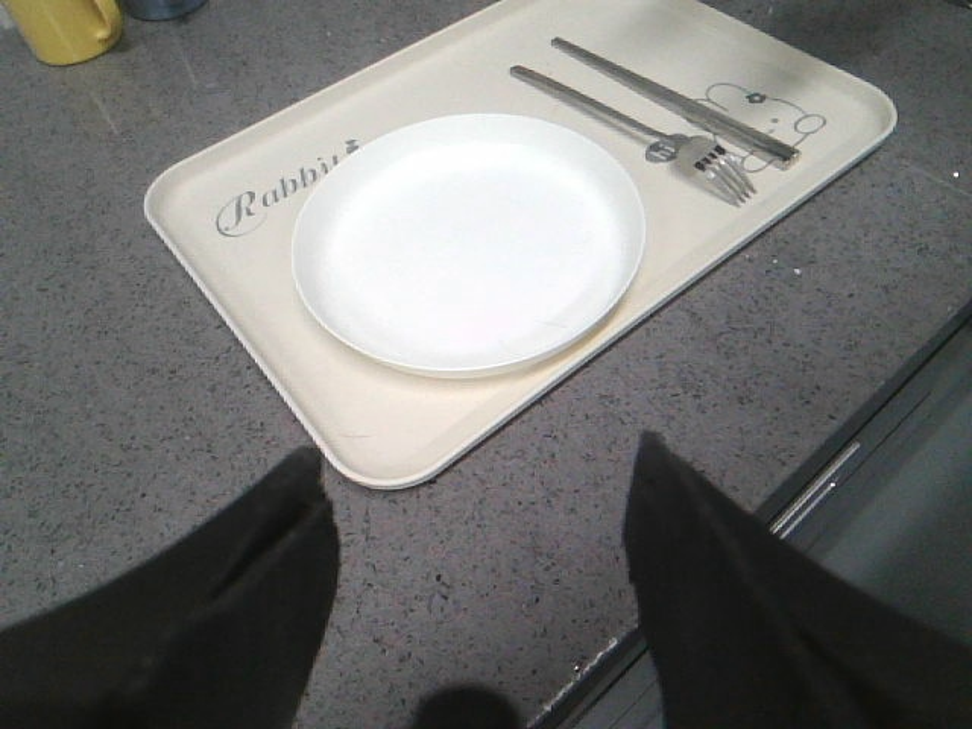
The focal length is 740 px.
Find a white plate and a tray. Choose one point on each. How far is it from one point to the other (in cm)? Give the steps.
White plate: pixel (471, 242), depth ~ 40.1 cm
Tray: pixel (389, 426), depth ~ 33.9 cm
Offset in the image plane ~ 9.8 cm
Depth offset = 40.1 - 33.9 = 6.2 cm
Straight-line distance = sqrt(offset in the image plane**2 + depth offset**2) = sqrt(9.8**2 + 6.2**2) = 11.6 cm
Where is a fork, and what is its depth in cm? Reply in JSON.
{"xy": [700, 158], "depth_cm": 41.3}
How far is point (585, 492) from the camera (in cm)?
31.5
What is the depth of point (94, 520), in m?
0.326
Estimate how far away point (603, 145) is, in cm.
44.2
